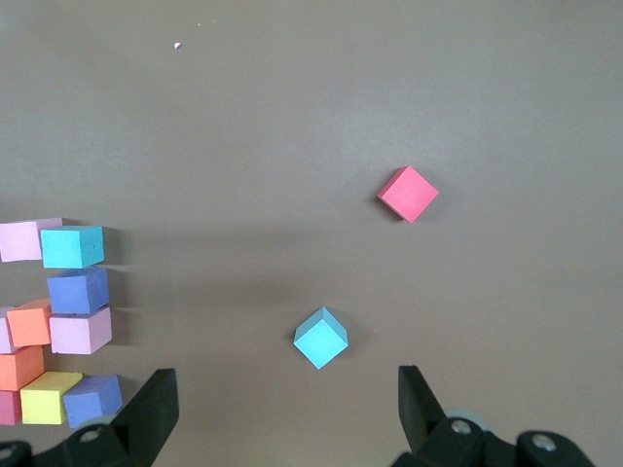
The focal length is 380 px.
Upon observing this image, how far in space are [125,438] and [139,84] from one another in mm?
602

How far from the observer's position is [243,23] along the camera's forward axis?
22.41 inches

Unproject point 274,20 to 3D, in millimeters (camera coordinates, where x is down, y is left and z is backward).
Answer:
(-325, 60, -567)

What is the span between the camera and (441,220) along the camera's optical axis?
1.973ft

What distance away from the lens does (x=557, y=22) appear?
55.4 centimetres

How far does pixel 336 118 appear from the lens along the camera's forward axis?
23.03 inches

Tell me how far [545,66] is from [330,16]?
334 mm

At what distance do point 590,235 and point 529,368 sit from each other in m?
0.240

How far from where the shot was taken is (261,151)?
59.6 cm

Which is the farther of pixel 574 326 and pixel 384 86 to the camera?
pixel 574 326

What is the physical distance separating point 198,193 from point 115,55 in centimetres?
24.6

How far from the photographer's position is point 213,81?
0.583 m

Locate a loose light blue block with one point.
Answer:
[321,338]

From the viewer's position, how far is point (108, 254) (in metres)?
0.629

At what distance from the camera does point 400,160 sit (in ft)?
1.937

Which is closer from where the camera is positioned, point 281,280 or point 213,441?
point 281,280

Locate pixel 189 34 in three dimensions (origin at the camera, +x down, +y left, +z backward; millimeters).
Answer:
(-308, 191, -574)
